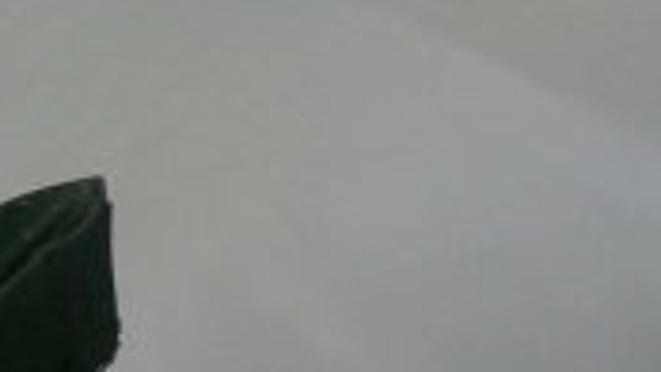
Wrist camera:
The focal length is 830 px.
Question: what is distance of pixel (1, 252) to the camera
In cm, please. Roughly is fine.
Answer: Depth: 8 cm.

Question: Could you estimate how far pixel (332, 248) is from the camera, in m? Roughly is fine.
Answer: It's 0.20 m away.

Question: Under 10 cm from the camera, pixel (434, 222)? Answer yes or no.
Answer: no

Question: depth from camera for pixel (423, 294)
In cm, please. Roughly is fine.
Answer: Approximately 18 cm.

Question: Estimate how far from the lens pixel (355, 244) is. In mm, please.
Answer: Maybe 196 mm.

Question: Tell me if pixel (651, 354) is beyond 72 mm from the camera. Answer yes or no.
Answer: yes

